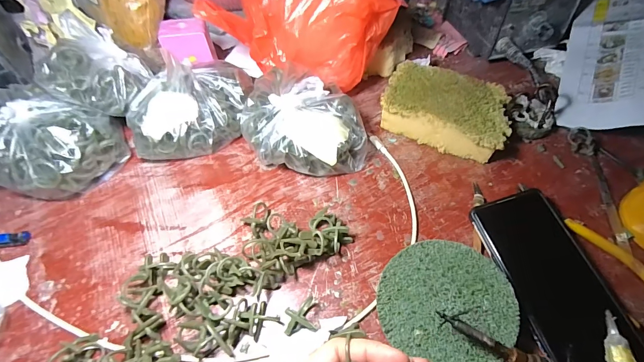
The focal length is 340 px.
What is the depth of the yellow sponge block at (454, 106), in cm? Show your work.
Edge pixels: (382, 94), (511, 132)
Actual size ≈ 15.6 cm
Apparent size = √((511 - 382)² + (132 - 94)²) = 134 px
Depth = focal length · actual size / apparent size = 340 · 15.6 / 134 = 39.6 cm
